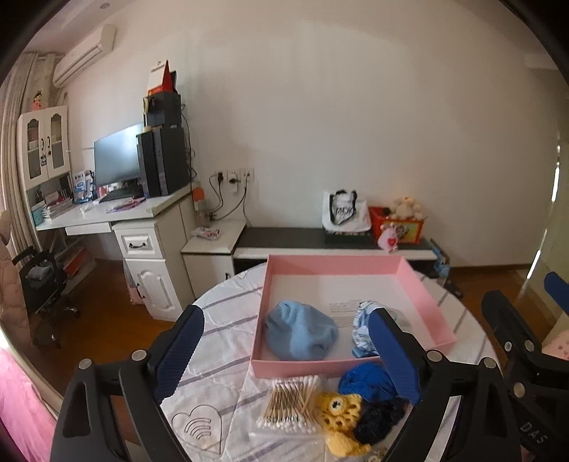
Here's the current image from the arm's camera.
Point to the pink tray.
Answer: (334,264)
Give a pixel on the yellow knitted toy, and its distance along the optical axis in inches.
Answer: (340,416), 7 in
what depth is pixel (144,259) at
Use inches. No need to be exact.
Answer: About 39 in
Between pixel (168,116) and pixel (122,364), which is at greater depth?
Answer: Pixel (168,116)
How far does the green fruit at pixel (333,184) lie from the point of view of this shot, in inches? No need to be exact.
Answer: I don't see the green fruit anywhere in the frame.
